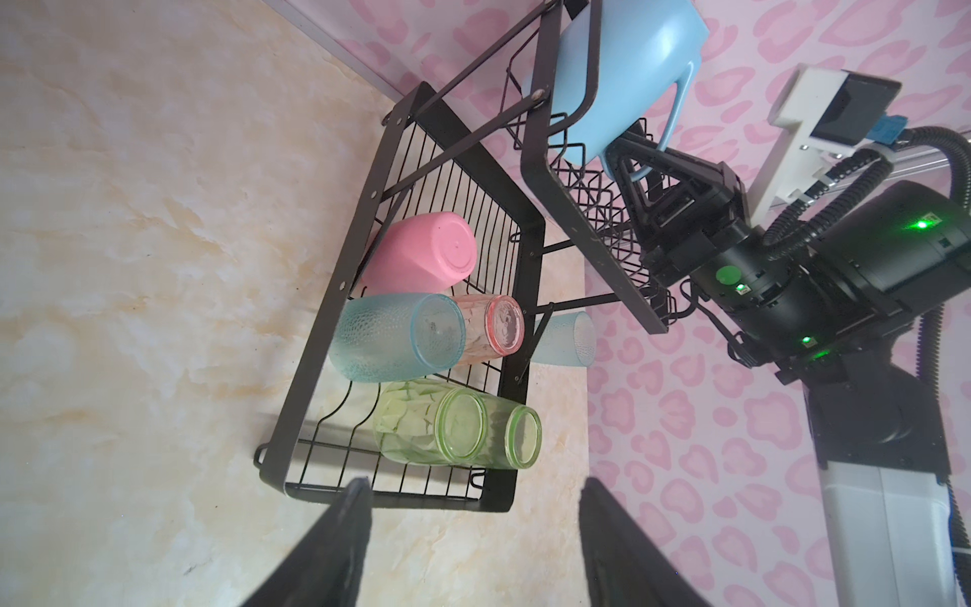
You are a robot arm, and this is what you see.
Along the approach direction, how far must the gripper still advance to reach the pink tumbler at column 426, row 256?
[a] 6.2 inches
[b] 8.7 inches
b
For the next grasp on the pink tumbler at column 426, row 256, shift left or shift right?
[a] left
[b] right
a
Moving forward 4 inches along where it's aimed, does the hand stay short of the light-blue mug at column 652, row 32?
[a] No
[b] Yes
b
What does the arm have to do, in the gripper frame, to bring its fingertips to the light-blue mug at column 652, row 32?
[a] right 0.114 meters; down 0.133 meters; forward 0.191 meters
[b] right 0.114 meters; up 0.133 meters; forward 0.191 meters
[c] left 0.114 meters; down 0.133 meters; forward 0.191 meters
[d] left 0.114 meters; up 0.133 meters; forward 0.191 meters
b
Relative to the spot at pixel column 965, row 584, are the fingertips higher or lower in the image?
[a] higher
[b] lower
a
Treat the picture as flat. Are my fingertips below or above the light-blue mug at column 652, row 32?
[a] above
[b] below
b
